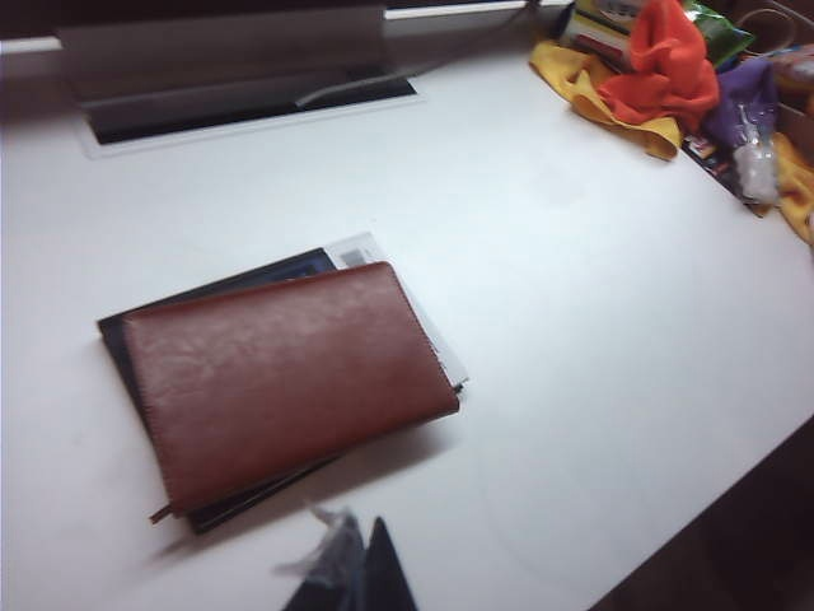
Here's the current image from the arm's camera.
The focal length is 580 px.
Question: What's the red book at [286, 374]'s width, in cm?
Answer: 15 centimetres.

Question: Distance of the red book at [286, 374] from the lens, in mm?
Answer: 435 millimetres.

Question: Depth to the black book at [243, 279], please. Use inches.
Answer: 19 inches.

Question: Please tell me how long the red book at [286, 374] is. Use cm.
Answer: 22 centimetres.

